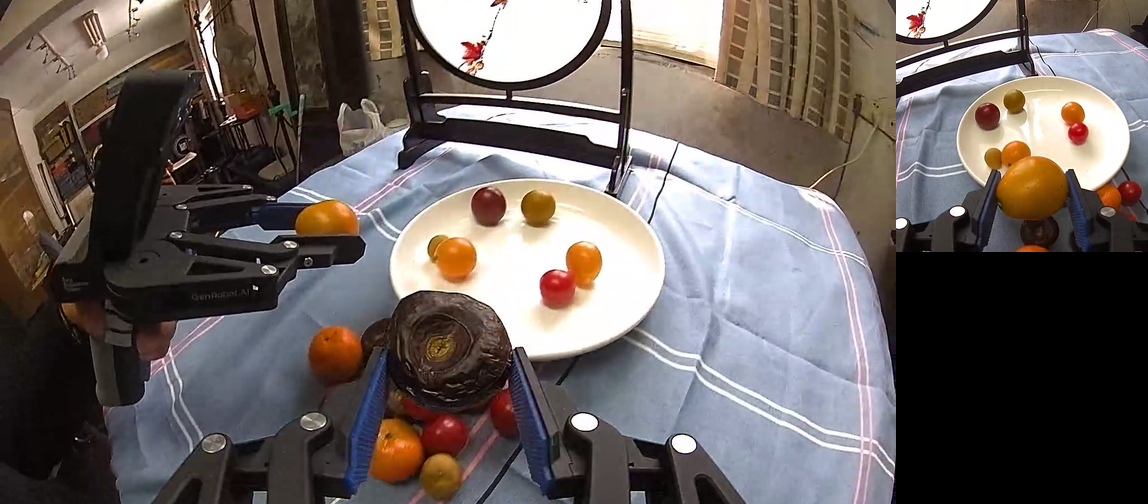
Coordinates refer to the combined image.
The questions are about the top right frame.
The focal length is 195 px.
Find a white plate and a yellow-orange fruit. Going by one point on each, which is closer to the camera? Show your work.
White plate: at (1111, 108), depth: about 30.3 cm
Yellow-orange fruit: at (1032, 187), depth: about 9.3 cm
Comparison: 9.3 < 30.3
Closer to the camera: yellow-orange fruit
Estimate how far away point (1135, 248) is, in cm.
6.1
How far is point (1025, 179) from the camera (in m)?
0.096
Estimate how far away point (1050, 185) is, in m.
0.096
